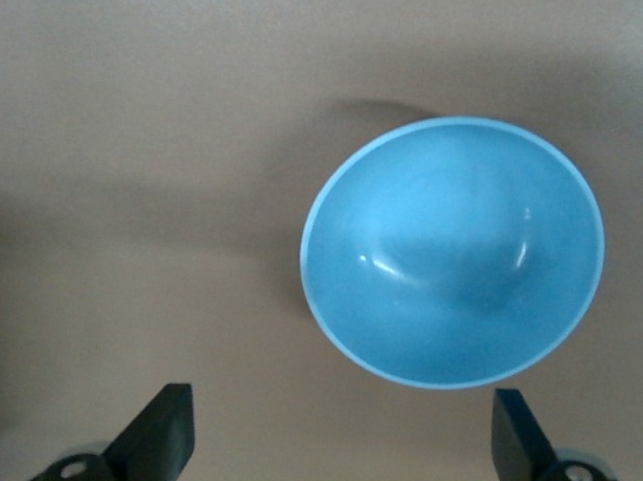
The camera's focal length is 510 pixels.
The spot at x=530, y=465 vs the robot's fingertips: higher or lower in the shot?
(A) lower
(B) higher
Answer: (A) lower
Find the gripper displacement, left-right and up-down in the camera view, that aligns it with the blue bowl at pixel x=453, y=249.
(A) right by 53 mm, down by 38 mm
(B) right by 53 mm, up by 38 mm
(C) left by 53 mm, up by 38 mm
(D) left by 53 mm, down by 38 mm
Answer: (B) right by 53 mm, up by 38 mm
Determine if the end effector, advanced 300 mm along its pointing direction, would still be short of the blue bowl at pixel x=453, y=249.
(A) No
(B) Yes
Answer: (A) No
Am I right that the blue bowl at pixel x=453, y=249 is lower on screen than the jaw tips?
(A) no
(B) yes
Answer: (A) no
